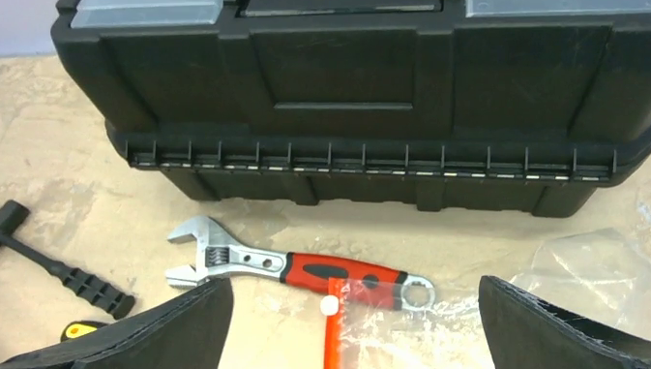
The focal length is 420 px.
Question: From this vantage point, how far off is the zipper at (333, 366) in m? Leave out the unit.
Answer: 0.319

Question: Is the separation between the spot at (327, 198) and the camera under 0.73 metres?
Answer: Yes

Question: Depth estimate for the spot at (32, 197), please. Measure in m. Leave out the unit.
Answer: 0.498

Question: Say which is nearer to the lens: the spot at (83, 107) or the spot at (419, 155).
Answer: spot at (419, 155)

